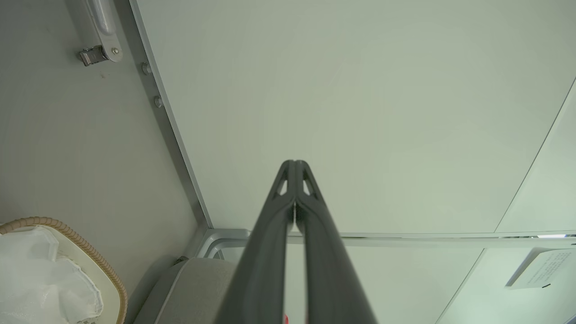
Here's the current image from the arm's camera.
How far away does pixel <153, 81> sit from the point where this was shot, in mm?

It's 654 millimetres away.

Is pixel <74, 254> set back farther from the camera than pixel <276, 95>? (yes/no)

no

How much distance separates the camera from pixel <425, 249>, in mm?

Maybe 854 millimetres.

Depth order question: does pixel <47, 272> come after pixel <159, 99> going away from the camera? (yes/no)

no

Say whether pixel <447, 18> is located less than 300 millimetres from the camera that shot this. (yes/no)

no

I'd like to know the distance between pixel <159, 99> and pixel <74, 254>. Give it in mm.

That's roughly 476 millimetres.

